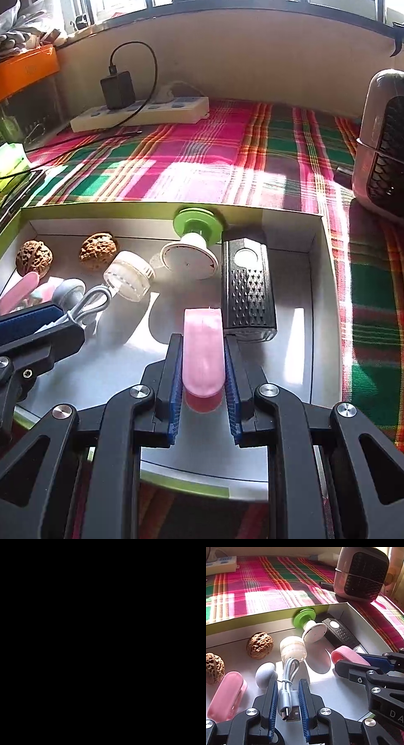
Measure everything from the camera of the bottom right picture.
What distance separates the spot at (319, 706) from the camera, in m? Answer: 0.087 meters from the camera.
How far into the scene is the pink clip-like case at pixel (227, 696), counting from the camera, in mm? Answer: It's 97 millimeters away.
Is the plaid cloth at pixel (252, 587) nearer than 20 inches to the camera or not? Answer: Yes
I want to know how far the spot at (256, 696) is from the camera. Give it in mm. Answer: 128 millimeters, roughly.
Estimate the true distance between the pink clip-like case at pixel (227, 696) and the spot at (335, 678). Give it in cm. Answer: Roughly 11.5 centimeters in a straight line.
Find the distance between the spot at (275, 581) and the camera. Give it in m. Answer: Looks like 0.291 meters.
